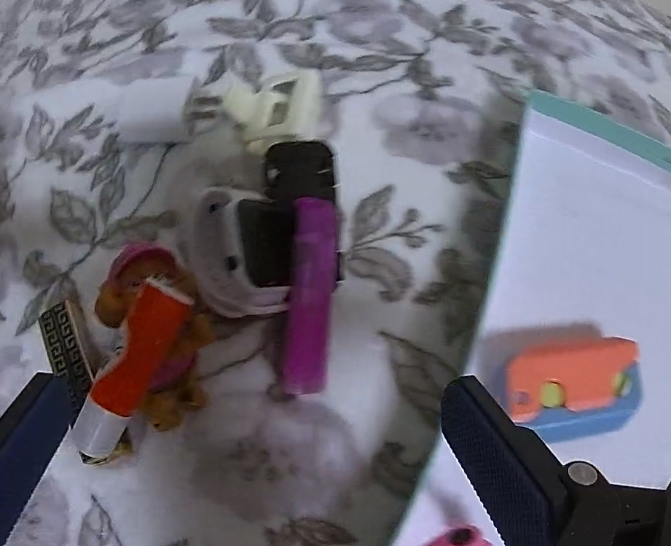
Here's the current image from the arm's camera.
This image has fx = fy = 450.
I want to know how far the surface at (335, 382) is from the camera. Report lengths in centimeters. About 19.0 centimeters
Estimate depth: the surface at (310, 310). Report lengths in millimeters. About 181 millimeters
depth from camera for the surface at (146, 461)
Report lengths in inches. About 6.8 inches
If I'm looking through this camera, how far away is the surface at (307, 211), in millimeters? About 183 millimeters
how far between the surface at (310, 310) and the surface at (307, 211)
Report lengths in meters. About 0.041 meters
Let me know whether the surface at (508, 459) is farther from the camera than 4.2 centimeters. Yes
